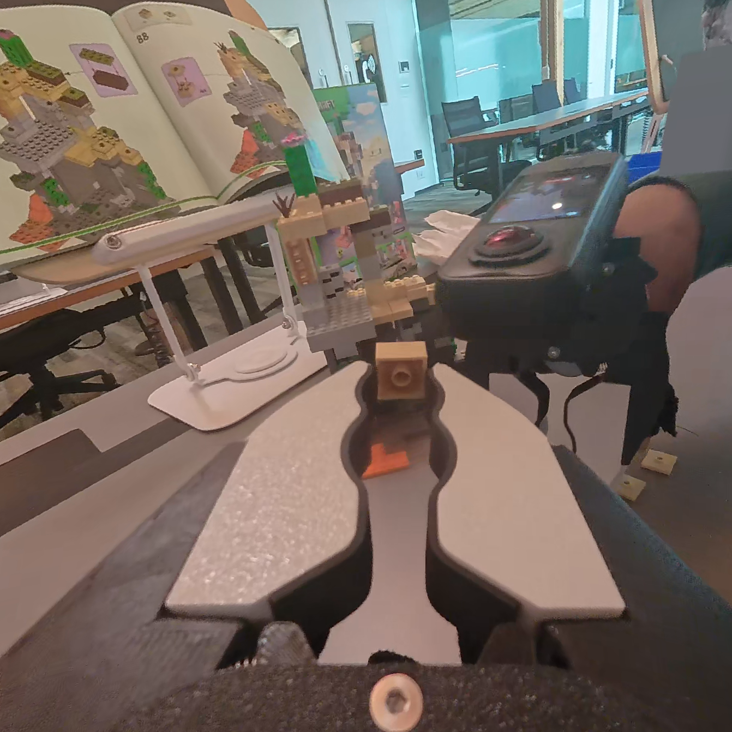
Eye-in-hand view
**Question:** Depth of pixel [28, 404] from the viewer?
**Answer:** about 219cm

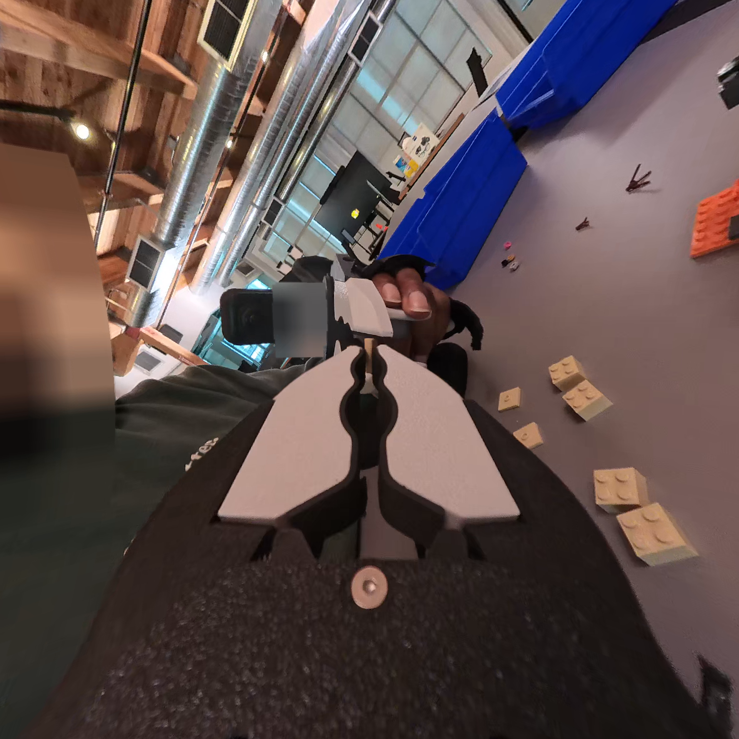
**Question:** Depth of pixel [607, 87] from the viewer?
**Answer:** about 44cm

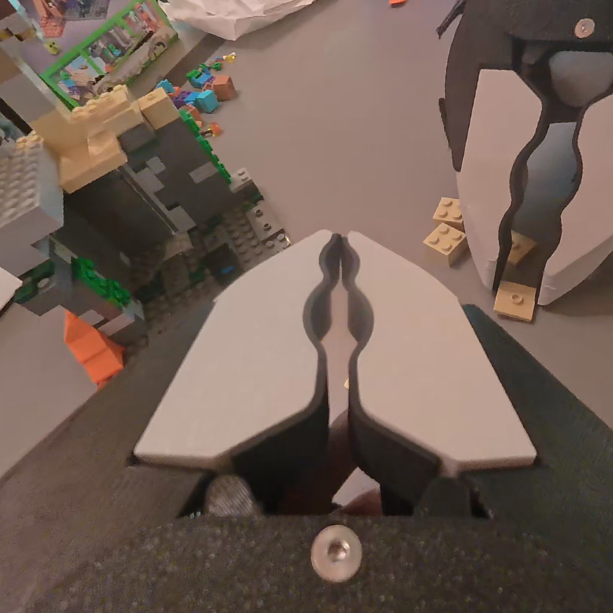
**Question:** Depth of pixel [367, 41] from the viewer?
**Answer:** about 36cm

